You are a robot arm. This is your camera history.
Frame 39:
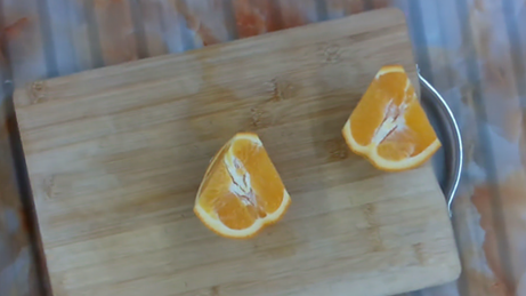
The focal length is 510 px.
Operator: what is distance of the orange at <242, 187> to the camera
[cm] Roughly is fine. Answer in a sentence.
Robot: In this image, the depth of the orange at <242, 187> is roughly 39 cm.
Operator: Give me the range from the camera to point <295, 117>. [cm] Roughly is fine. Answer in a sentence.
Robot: The camera sees point <295, 117> at a depth of 44 cm.
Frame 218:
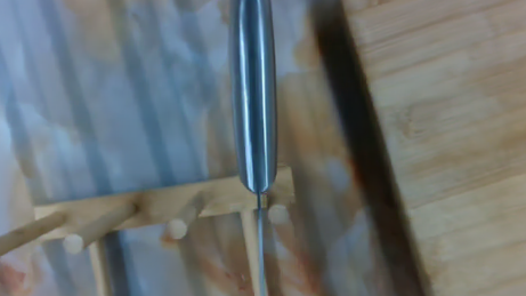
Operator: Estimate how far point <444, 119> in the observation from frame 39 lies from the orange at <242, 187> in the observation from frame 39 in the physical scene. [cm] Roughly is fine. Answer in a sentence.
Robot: As the crow flies, the orange at <242, 187> in the observation from frame 39 to point <444, 119> in the observation from frame 39 is 19 cm.
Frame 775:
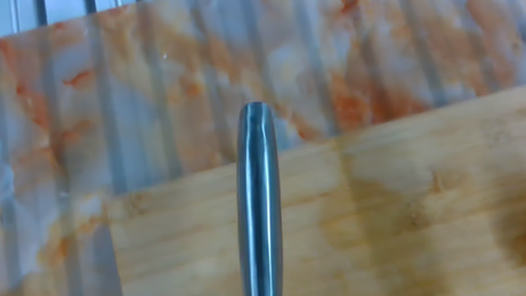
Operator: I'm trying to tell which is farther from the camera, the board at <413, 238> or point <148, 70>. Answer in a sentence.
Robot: Between the board at <413, 238> and point <148, 70>, the one lying at greater depth is point <148, 70>.
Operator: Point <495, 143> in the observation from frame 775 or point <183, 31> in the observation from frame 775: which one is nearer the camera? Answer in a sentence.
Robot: Depth-wise, of point <495, 143> in the observation from frame 775 and point <183, 31> in the observation from frame 775, the nearer is point <495, 143> in the observation from frame 775.
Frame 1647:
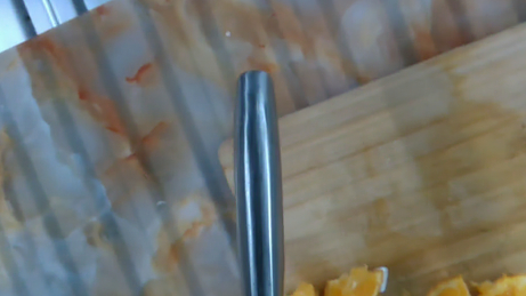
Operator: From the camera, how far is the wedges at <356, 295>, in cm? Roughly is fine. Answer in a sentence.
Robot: Seen from the camera, the wedges at <356, 295> lies at a depth of 32 cm.
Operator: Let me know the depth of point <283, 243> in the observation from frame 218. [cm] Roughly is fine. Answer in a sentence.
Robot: Relative to the camera, point <283, 243> in the observation from frame 218 sits at a depth of 33 cm.
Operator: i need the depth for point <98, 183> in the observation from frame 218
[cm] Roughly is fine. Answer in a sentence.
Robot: From where the picture was taken, point <98, 183> in the observation from frame 218 is about 33 cm away.
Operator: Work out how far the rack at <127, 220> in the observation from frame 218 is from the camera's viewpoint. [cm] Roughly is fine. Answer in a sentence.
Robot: Relative to the camera, the rack at <127, 220> in the observation from frame 218 sits at a depth of 32 cm.
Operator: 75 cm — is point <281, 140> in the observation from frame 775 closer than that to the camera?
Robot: yes
